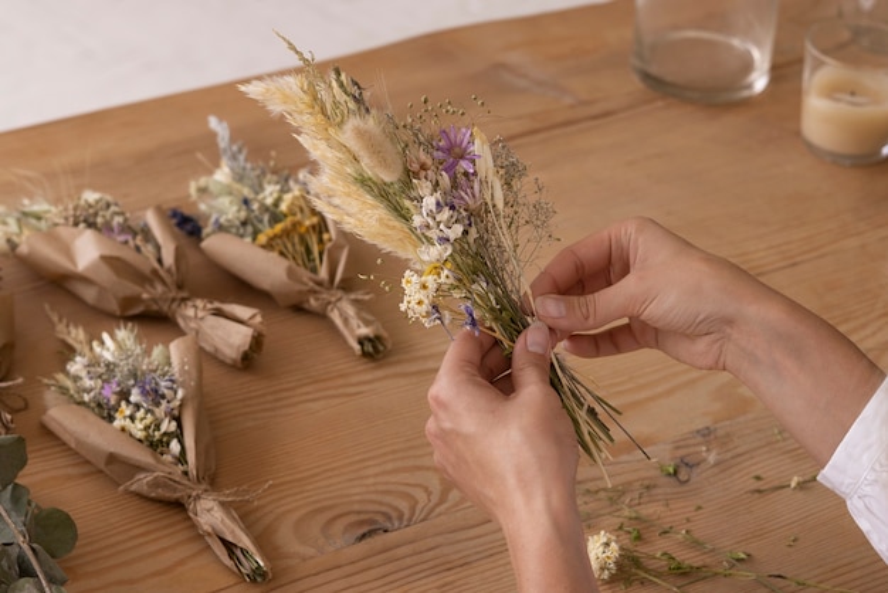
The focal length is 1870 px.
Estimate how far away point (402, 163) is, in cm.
105.2
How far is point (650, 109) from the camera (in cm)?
158.4
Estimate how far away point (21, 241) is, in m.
1.381
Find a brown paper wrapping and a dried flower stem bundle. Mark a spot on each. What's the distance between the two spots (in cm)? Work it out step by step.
Brown paper wrapping: pixel (143, 284), depth ≈ 133.0 cm
Dried flower stem bundle: pixel (431, 212), depth ≈ 104.7 cm
Offset across the image ≈ 21.0 cm
Depth offset = 133.0 - 104.7 = 28.3 cm
Total distance = √(offset across the image² + depth offset²) = √(21.0² + 28.3²) = 35.2 cm
